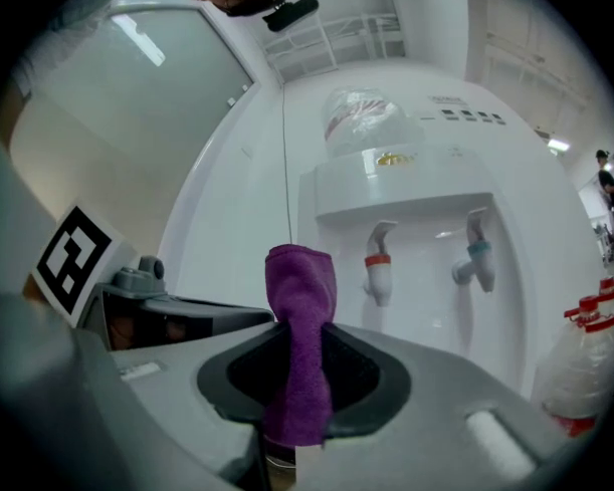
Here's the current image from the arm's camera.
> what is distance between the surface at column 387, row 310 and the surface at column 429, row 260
Roughly 8.0 cm in a straight line.
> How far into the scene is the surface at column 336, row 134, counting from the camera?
Looks like 33.6 cm.
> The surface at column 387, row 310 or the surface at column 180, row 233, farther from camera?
I'd go with the surface at column 180, row 233.
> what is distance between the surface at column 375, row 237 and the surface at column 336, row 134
Straight line: 34.5 cm.
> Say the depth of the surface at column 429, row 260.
Its depth is about 15.3 cm.
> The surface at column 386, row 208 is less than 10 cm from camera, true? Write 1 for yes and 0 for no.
0
